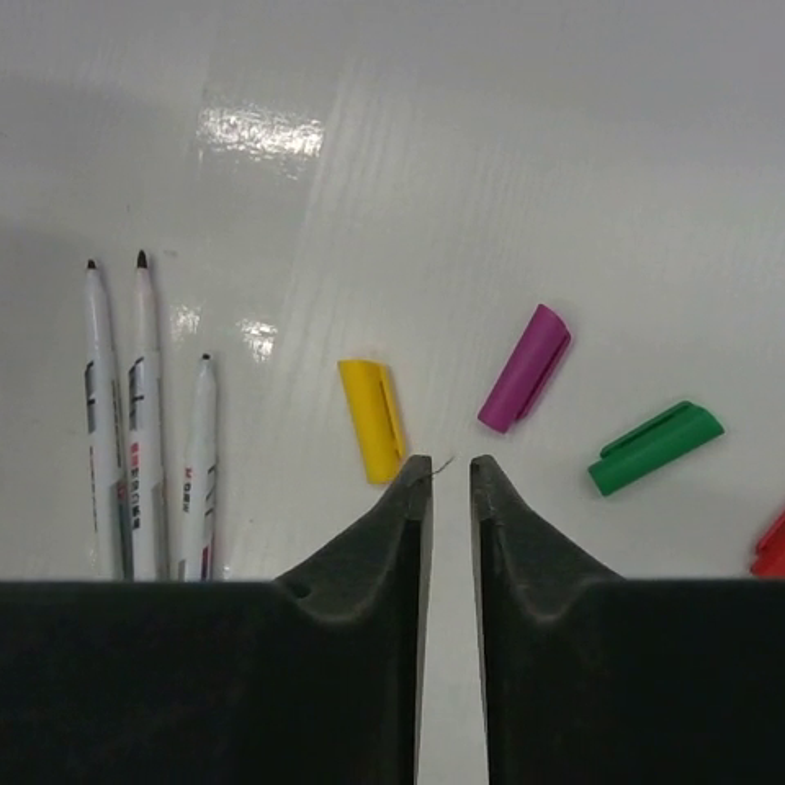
When adding a border on one side to centre the green cap at column 653, row 448, which side is left without a border, right or left?
Left
If a box is put right beside the green cap at column 653, row 448 on its right-hand side in the picture, is it horizontally closer to the yellow cap at column 372, row 421 than the green cap at column 653, row 448 is?
No
A box must be placed so both the yellow cap at column 372, row 421 and the purple cap at column 525, row 367 are to its right in the image. Which one should it sit just beside, the purple cap at column 525, row 367 or the yellow cap at column 372, row 421?
The yellow cap
If the hand sits mid-frame, which side of it, right or left, has less room to spare because of the purple cap at column 525, row 367?
Right
